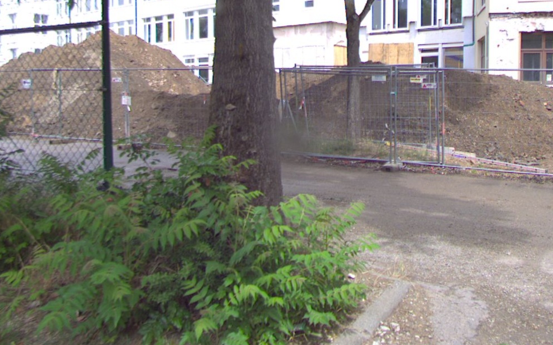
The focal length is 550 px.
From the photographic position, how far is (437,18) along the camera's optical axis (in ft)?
112

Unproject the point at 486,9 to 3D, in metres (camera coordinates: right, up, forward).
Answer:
(11.10, 8.25, 28.00)

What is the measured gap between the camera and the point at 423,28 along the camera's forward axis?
34944 mm

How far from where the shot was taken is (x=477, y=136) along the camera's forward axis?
14.1 metres

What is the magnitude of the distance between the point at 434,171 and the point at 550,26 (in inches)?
782

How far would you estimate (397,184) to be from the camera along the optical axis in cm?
939

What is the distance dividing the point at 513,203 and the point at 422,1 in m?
37.4

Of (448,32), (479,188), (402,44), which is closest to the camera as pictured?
(479,188)

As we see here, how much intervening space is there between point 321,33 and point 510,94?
21892 millimetres

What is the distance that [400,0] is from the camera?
35.8m

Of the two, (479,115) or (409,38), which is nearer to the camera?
(479,115)

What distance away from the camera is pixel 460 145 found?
13893mm

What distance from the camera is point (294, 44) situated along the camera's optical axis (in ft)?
124

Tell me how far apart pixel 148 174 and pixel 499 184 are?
7.44 metres

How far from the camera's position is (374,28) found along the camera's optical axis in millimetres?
39962

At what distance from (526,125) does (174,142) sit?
13.2 metres

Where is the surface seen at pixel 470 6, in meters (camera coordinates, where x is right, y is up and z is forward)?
(11.88, 9.70, 32.43)

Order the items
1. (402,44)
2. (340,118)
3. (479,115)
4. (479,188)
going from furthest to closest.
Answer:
1. (402,44)
2. (340,118)
3. (479,115)
4. (479,188)

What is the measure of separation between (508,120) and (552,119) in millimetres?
1478

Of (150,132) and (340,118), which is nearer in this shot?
(150,132)

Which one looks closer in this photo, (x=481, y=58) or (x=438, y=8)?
(x=481, y=58)

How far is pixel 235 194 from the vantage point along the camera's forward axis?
27.1ft

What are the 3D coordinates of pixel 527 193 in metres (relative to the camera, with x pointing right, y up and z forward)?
(4.03, -0.32, 8.81)
